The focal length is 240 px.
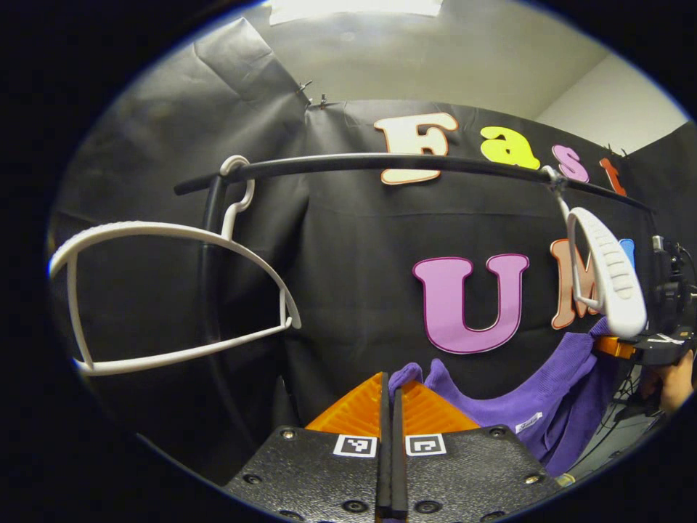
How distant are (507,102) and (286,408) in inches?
99.80

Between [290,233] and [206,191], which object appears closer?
[206,191]

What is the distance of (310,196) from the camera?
57.8cm

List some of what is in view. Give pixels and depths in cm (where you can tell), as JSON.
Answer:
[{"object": "rail", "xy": [392, 164], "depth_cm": 18.4}, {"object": "white hanger", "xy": [174, 290]}]

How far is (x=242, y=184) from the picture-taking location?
38.3cm

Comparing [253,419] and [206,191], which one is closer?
[206,191]

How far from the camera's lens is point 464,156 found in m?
0.579

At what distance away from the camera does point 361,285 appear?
543 mm

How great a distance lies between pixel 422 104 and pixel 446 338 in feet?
2.978

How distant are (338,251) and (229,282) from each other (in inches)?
10.96

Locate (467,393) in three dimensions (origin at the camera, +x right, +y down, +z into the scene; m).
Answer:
(0.295, 0.402, 0.462)

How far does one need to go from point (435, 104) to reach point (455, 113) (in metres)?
0.090

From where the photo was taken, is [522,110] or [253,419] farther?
[522,110]

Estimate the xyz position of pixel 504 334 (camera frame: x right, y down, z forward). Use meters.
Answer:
(0.399, 0.221, 0.477)

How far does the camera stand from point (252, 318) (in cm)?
41.0

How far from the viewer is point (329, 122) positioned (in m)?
0.697

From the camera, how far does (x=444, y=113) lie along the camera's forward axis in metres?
0.631

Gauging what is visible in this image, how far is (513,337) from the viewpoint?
47.0cm
